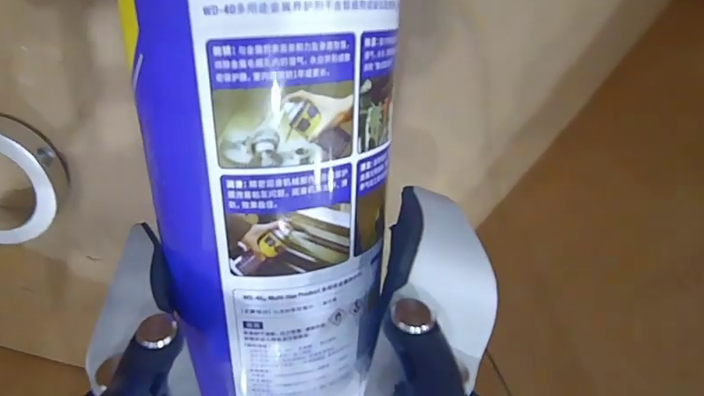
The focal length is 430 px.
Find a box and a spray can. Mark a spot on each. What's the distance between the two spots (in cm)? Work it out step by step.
Box: pixel (627, 217), depth: about 13.1 cm
Spray can: pixel (264, 40), depth: about 6.9 cm
Gap across the image: about 11.8 cm
Depth gap = 13.1 - 6.9 = 6.2 cm
Distance = sqrt(gap across the image^2 + depth gap^2) = sqrt(11.8^2 + 6.2^2) = 13.3 cm
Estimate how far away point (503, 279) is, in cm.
17.0
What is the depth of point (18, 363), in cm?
23.3
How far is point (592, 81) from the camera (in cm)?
15.3
